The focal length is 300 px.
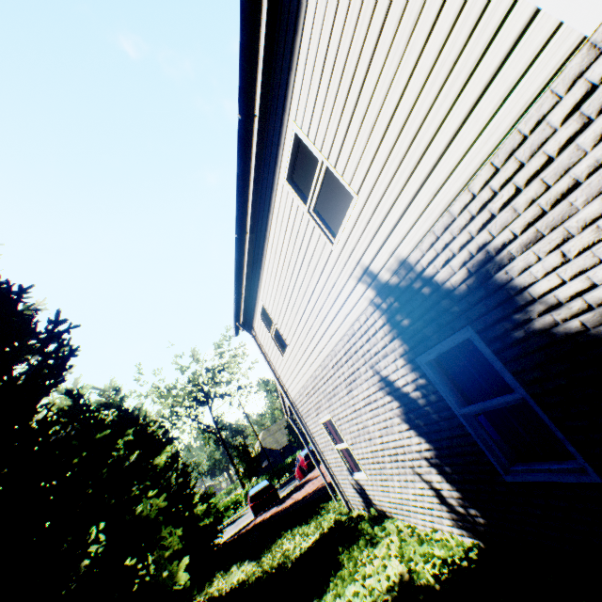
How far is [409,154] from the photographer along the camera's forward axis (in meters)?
2.88

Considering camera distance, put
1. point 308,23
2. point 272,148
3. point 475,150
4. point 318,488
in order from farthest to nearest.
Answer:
point 318,488 > point 272,148 > point 308,23 > point 475,150

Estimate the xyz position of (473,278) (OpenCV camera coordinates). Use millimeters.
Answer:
(1607, -206, 2803)

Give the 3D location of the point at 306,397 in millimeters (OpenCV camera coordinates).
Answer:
(143, 2673, 8344)

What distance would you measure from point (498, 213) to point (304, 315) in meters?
4.37

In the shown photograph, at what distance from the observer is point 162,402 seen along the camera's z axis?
140 feet

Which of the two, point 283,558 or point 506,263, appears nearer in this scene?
point 506,263

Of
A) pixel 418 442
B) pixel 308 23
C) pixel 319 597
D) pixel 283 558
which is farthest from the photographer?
pixel 283 558

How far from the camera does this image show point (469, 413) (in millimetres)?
3514

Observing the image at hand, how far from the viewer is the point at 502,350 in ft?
9.26

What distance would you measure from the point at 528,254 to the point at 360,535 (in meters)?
6.26

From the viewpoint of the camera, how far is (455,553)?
4.38 meters

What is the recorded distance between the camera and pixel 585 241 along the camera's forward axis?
6.62ft

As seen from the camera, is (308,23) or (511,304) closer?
(511,304)

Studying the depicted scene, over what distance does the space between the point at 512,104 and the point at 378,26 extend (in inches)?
57.3

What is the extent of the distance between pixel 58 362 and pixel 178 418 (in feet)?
128

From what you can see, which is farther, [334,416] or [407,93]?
[334,416]

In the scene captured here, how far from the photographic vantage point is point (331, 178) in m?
6.79

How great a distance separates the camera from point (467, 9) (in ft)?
6.87

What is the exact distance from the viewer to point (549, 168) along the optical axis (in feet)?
6.68

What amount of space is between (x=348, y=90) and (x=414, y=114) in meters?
0.92

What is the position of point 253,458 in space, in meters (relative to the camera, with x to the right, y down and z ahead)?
(-5.92, 19.63, 37.50)

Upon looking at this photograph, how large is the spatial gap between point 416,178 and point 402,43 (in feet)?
3.57
